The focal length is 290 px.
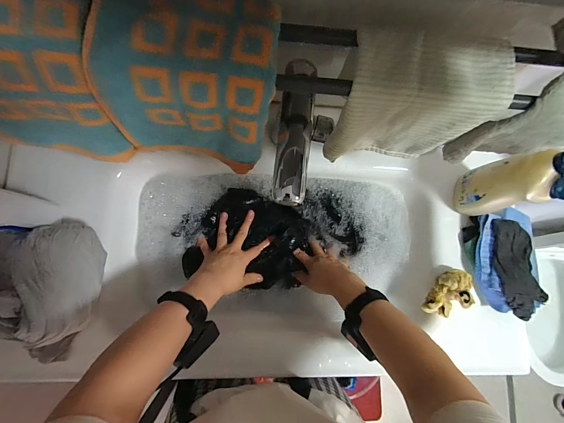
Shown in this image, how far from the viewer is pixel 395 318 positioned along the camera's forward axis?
1.267 feet

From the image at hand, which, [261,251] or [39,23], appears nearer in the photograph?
[39,23]

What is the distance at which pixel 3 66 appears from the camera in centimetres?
24.2

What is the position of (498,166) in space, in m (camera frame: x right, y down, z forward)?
(0.344, -0.071, 0.459)

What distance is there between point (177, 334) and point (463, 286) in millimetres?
451

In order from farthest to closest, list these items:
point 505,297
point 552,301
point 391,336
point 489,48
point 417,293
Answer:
1. point 552,301
2. point 417,293
3. point 505,297
4. point 391,336
5. point 489,48

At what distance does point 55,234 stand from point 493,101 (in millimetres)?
552

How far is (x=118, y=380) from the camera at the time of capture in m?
0.278

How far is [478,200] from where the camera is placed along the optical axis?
1.576 ft

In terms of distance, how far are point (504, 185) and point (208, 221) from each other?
0.497 m

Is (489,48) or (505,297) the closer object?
(489,48)

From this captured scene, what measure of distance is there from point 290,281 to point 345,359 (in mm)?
162

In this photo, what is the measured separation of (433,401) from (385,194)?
14.20 inches

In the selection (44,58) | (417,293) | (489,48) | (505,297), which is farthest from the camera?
(417,293)

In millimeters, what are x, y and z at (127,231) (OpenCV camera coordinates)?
(-278, 35, 521)

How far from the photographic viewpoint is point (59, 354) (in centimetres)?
42.5

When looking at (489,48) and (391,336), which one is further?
(391,336)

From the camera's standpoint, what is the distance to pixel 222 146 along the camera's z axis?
1.140ft

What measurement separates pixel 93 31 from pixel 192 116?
102 mm

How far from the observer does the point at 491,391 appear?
1.154 m

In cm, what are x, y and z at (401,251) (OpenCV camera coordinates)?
(23.6, 7.9, 57.1)

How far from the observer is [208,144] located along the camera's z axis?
1.160 ft

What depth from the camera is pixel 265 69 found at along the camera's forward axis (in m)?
0.258
